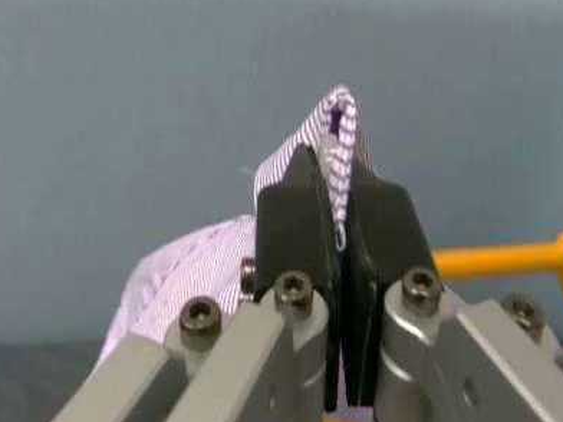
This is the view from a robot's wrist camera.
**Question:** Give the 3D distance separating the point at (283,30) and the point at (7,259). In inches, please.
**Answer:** 15.6 in

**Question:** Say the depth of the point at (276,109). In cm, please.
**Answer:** 55.8 cm

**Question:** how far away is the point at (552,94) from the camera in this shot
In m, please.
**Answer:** 0.598 m

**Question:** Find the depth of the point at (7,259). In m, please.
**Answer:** 0.572 m

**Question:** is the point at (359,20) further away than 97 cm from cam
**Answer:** no

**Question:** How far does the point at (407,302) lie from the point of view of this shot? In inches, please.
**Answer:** 3.8 in

